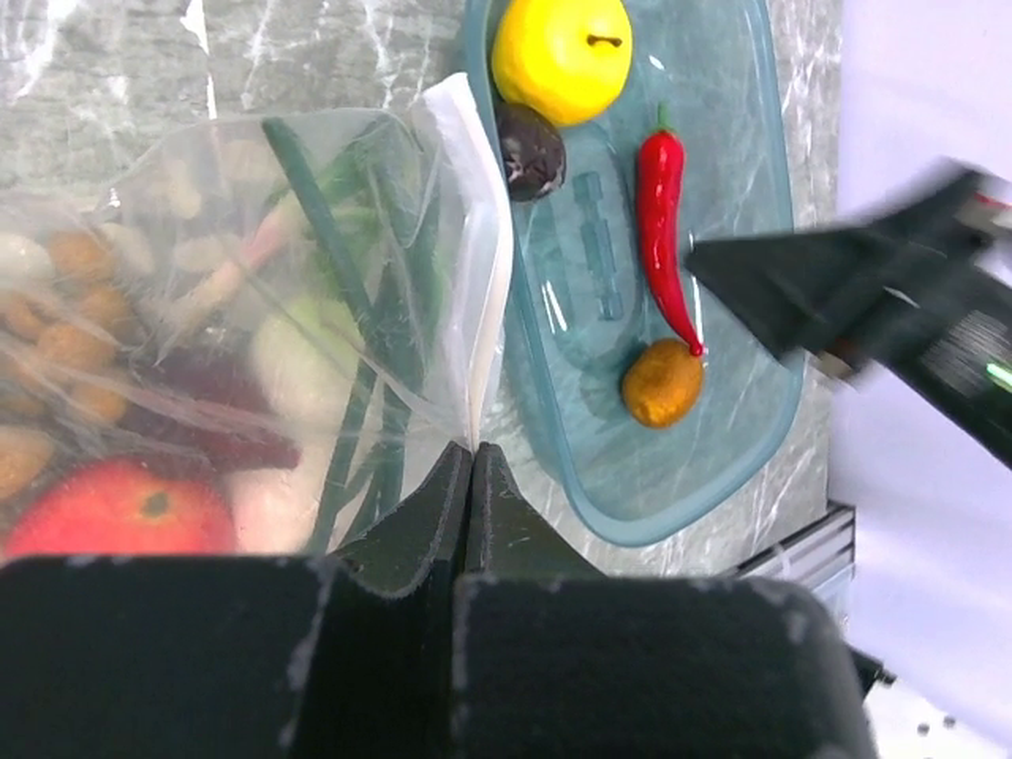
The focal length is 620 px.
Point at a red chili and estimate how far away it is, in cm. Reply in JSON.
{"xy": [661, 154], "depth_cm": 43.4}
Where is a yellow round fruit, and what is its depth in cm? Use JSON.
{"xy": [560, 51], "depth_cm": 32.9}
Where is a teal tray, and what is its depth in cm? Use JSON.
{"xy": [581, 315], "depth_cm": 44.2}
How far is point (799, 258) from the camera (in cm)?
27.3
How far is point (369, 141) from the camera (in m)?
0.339
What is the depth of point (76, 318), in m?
0.265
